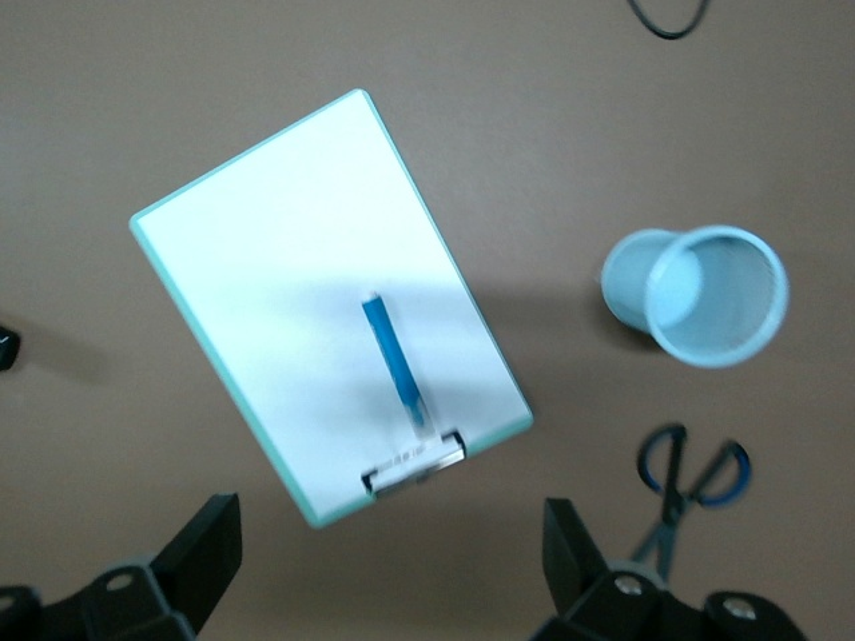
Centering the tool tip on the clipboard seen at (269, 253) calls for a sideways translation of 11.9 cm left.
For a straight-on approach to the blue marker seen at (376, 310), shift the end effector 3.1 cm left and 4.0 cm up.
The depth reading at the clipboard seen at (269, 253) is 42.4 cm.
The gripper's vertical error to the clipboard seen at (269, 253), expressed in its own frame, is 8.6 cm up.
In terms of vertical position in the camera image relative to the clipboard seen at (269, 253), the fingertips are further down.
